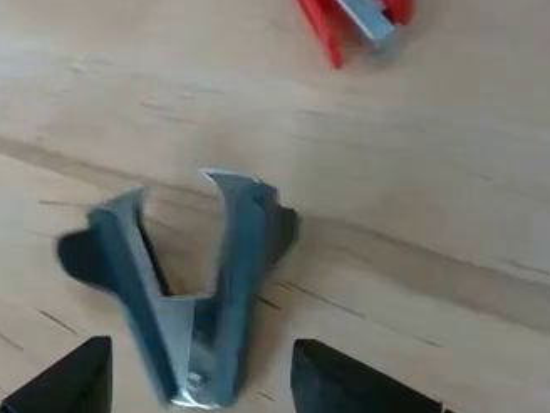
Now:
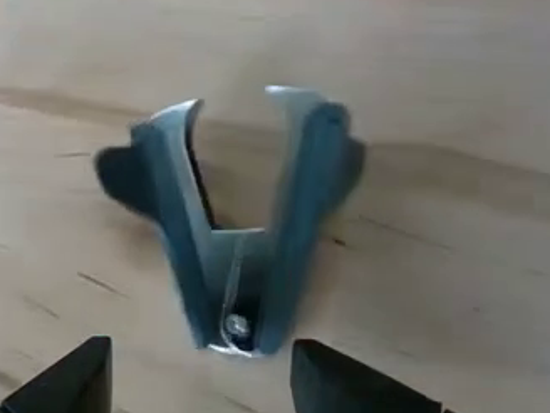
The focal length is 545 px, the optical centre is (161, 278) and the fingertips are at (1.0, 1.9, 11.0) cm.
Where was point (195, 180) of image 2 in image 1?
[147, 253]
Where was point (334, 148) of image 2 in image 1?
[260, 225]
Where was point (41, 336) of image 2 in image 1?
[6, 366]
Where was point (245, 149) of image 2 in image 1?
[196, 213]
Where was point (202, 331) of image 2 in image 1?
[163, 388]
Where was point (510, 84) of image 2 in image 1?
[421, 173]
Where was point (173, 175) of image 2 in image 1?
[127, 250]
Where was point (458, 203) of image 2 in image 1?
[369, 276]
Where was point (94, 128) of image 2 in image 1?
[65, 179]
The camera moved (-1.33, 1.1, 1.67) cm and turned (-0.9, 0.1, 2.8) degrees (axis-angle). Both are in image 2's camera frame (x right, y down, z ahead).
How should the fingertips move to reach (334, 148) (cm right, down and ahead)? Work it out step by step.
Same point in image 1: (260, 225)
Lens distortion: small
Without the rotation = (260, 225) rotated by (0.9, -0.1, -2.8) degrees = (256, 212)
Parallax in x = 256 - 334 = -78 px
Pixels from centre = 256 - 161 = 95 px
Depth = (focal length × move right - pixels from centre × move ahead) / parallax = (545 × (-1.33) - 95 × 1.67) / (-78) = (-724.85 - 158.65) / (-78) = -883.5 / (-78) = 11.3 cm
Right of the camera = (x - centre x) × depth / focal length = (334 - 161) × 11.3 / 545 = 3.6 cm
Down from the camera = (y - centre y) × depth / focal length = (148 - 278) × 11.3 / 545 = -2.7 cm
From the fingertips = (right, down, depth) - fingertips = (3.6, -2.7, 11.3) - (1.0, 1.9, 11.0) = (2.6, -4.6, 0.3) cm
If I closed now, would that point be between the fingertips? no
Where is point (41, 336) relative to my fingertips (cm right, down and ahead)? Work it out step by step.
Same point in image 1: (6, 366)
Lens distortion: small
Without the rotation = (6, 366) rotated by (0.9, -0.1, -2.8) degrees = (10, 365)
Parallax in x = 10 - 41 = -31 px
Pixels from centre = 10 - 161 = -151 px
Depth = (focal length × move right - pixels from centre × move ahead) / parallax = (545 × (-1.33) - (-151) × 1.67) / (-31) = (-724.85 - (-252.17)) / (-31) = -472.68 / (-31) = 15.2 cm
Right of the camera = (x - centre x) × depth / focal length = (41 - 161) × 15.2 / 545 = -3.3 cm
Down from the camera = (y - centre y) × depth / focal length = (336 - 278) × 15.2 / 545 = 1.6 cm
From the fingertips = (right, down, depth) - fingertips = (-3.3, 1.6, 15.2) - (1.0, 1.9, 11.0) = (-4.3, -0.3, 4.2) cm
If I closed now, would that point be between the fingertips? no
